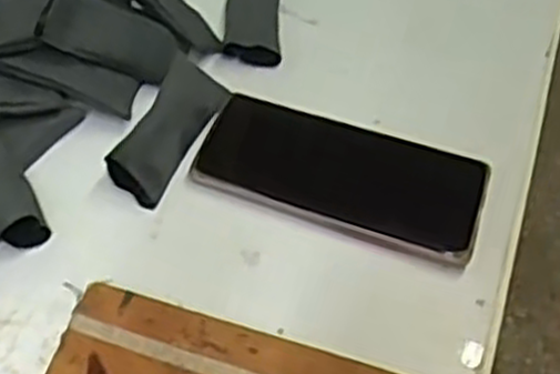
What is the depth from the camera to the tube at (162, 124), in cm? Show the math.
Edge pixels: (205, 72), (124, 190)
Actual span parallel to the image plane: about 8.6 cm
Apparent span = sqrt((205 - 124)^2 + (190 - 72)^2) = 143 px
Focal length: about 870 px
Depth = focal length * actual span / apparent span = 870 * 8.6 / 143 = 52.3 cm
